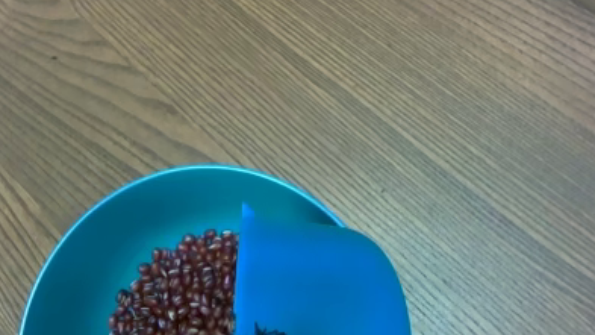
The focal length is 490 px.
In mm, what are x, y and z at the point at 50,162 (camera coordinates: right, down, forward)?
(-179, -3, 340)

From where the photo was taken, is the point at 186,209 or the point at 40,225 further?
the point at 40,225

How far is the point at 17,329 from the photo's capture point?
0.996 ft

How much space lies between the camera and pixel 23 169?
33.9 cm

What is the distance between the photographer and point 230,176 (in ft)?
0.767

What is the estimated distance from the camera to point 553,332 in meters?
0.302

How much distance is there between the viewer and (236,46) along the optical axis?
368 millimetres

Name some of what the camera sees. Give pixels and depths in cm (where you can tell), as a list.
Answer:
- scoop [318, 317]
- bowl [58, 297]: 22.4 cm

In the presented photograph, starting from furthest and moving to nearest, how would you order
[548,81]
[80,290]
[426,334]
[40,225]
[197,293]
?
[548,81] > [40,225] > [426,334] > [197,293] > [80,290]

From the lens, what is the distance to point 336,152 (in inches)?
13.39

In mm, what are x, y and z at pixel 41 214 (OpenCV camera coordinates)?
(-180, 33, 328)

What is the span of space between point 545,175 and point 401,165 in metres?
0.091

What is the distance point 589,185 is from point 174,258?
0.264 m

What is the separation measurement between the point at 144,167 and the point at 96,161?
0.121 feet

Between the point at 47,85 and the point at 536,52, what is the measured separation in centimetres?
35.6

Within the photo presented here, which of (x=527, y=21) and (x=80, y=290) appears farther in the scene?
(x=527, y=21)

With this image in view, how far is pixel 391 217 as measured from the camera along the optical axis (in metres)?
0.325

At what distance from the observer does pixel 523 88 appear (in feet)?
1.157
